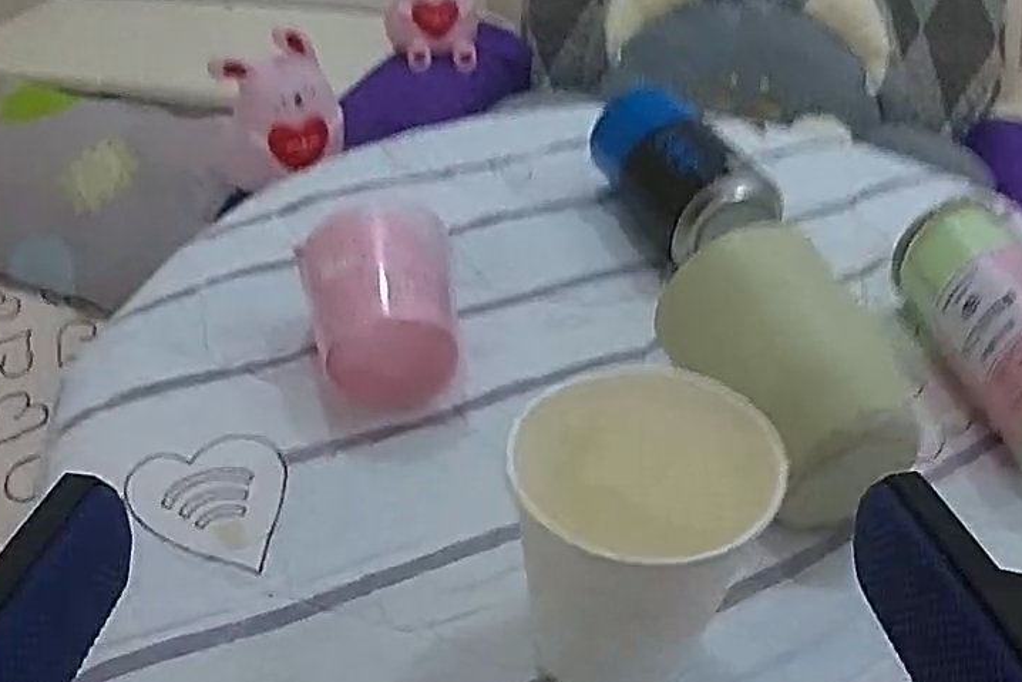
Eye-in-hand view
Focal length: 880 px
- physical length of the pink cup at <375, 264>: 8.5 centimetres
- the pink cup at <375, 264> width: 5.5 centimetres
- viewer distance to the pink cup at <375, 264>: 34.9 centimetres
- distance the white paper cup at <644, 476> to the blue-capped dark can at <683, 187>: 19.5 centimetres
